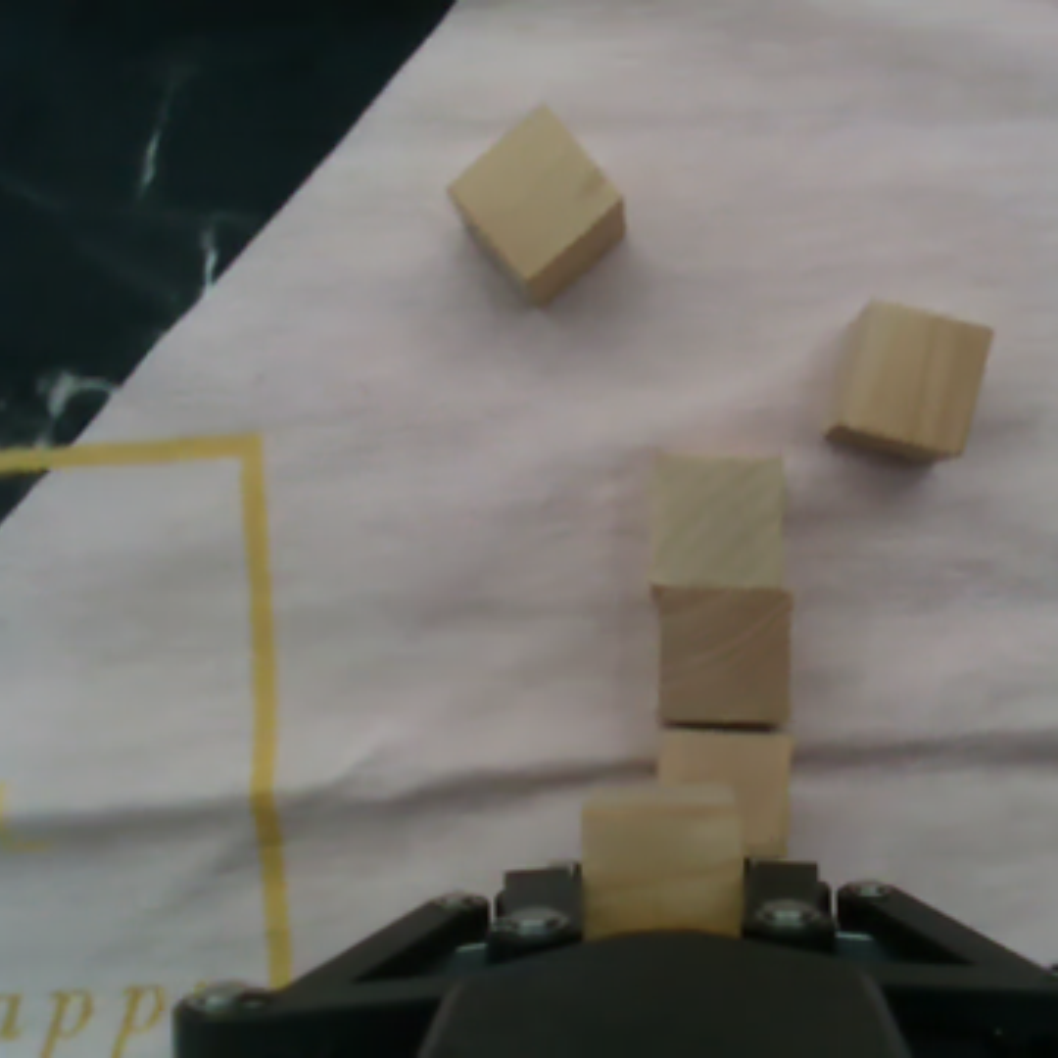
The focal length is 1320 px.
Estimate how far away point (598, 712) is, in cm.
32.5
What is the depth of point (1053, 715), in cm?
32.5
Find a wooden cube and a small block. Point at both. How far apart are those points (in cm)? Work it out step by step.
Wooden cube: pixel (745, 759), depth ≈ 29.9 cm
Small block: pixel (724, 645), depth ≈ 29.9 cm
Difference across the image ≈ 2.6 cm
Depth difference = 29.9 - 29.9 = 0.0 cm
Total distance = √(difference across the image² + depth difference²) = √(2.6² + 0.0²) = 2.6 cm
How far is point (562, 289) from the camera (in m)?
0.329
